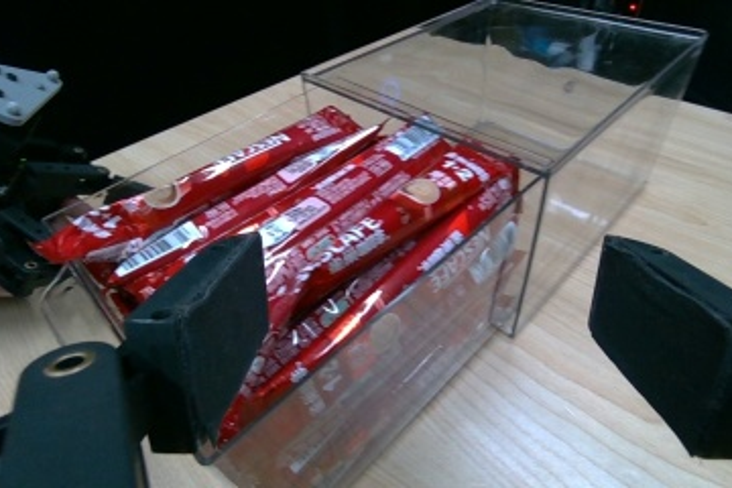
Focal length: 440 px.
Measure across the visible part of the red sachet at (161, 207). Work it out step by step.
Actual size ≈ 14.6 cm
Opposite edges: (53, 261), (346, 115)
Size in the image = √((346 - 53)² + (261 - 115)²) = 327 px
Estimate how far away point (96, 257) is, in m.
0.163
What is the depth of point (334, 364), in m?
0.132
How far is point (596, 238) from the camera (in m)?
0.290
